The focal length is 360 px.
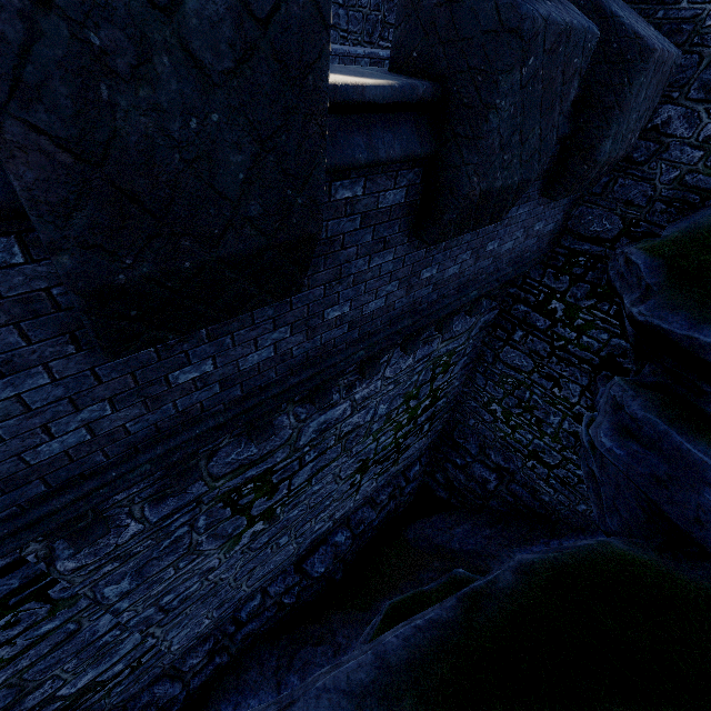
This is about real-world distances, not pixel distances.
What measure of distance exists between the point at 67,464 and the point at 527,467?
1066cm

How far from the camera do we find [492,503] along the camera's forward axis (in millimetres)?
11375

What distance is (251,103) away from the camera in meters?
1.56

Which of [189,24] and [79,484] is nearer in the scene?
[189,24]

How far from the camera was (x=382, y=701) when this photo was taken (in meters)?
2.58

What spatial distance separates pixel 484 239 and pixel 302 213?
12.3 feet

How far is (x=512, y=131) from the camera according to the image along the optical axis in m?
3.03

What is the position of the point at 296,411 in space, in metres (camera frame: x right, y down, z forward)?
(-0.87, 0.82, 5.20)

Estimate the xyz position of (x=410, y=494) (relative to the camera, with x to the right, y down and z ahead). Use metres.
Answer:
(1.92, 4.86, 12.39)

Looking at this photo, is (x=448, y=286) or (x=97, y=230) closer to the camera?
(x=97, y=230)

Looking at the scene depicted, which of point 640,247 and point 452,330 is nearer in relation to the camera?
point 640,247

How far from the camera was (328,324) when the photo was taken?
371cm

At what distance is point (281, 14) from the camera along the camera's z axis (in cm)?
145

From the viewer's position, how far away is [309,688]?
2.92 m

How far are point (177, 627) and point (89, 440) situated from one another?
6286 mm

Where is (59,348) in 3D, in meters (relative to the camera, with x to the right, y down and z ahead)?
(-1.74, -0.04, 2.09)

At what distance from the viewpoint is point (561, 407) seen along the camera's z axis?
8.68 m

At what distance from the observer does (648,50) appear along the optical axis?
4047 millimetres

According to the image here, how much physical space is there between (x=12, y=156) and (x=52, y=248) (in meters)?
0.33

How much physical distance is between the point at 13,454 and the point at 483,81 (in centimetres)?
420

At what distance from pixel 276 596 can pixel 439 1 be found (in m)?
11.3

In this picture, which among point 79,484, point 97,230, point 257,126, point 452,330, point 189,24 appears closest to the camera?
point 189,24

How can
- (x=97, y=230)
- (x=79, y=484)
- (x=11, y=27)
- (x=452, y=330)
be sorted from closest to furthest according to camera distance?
1. (x=11, y=27)
2. (x=97, y=230)
3. (x=79, y=484)
4. (x=452, y=330)
